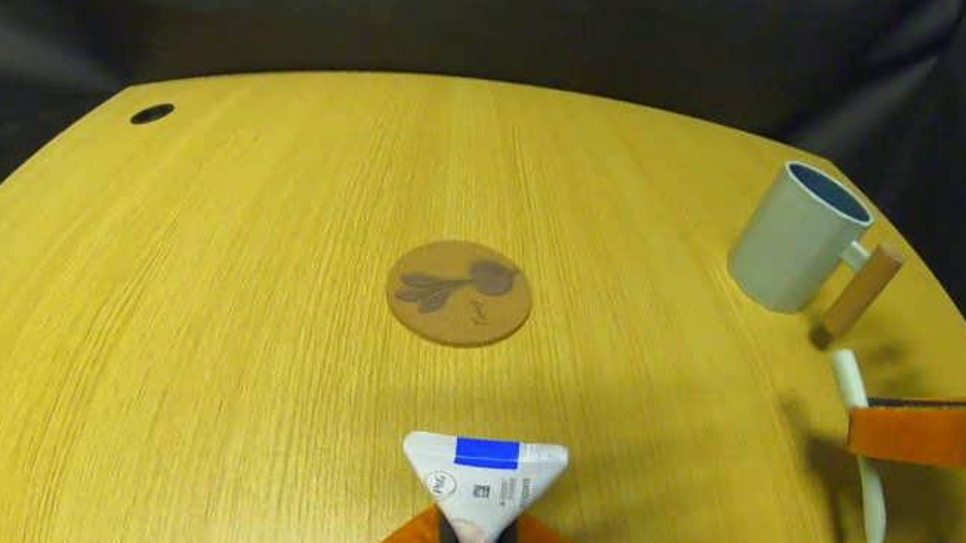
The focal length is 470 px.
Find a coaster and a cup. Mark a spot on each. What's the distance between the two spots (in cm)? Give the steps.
Coaster: pixel (459, 295), depth ≈ 26.3 cm
Cup: pixel (801, 238), depth ≈ 25.7 cm
Offset in the image plane ≈ 22.6 cm
Depth offset = 26.3 - 25.7 = 0.6 cm
Distance = √(offset in the image plane² + depth offset²) = √(22.6² + 0.6²) = 22.6 cm
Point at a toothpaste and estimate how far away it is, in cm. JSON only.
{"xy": [484, 475], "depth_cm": 13.3}
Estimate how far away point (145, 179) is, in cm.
29.8
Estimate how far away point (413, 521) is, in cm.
12.9
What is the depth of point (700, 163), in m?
0.460
